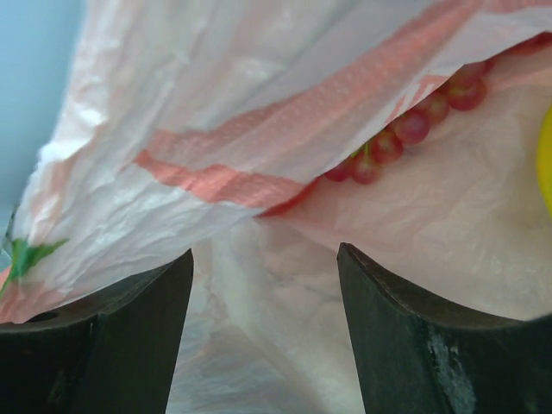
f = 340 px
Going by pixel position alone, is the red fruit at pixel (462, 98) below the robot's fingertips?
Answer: No.
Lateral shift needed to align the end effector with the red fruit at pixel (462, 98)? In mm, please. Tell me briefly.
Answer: 110 millimetres to the right, approximately.
